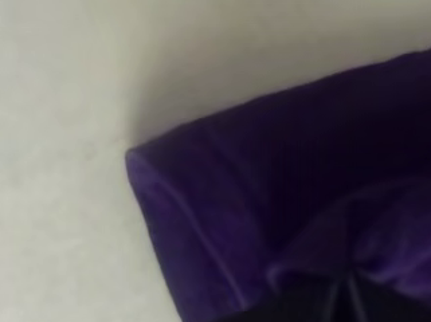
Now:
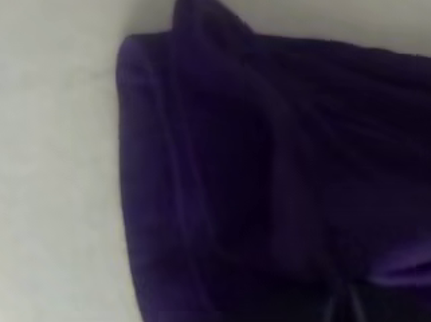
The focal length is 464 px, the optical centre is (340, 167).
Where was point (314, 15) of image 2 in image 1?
[332, 26]
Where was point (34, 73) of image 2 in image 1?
[52, 148]
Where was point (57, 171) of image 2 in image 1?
[90, 239]
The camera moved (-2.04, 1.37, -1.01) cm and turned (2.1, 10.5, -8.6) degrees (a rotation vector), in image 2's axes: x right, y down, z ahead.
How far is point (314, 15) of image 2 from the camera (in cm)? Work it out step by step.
Match in image 1: (332, 26)
Lens distortion: too large to triangulate
Depth by eye ≈ 22.3 cm
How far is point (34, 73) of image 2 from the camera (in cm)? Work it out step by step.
Match in image 1: (52, 148)
Lens distortion: too large to triangulate
Depth by eye ≈ 13.6 cm
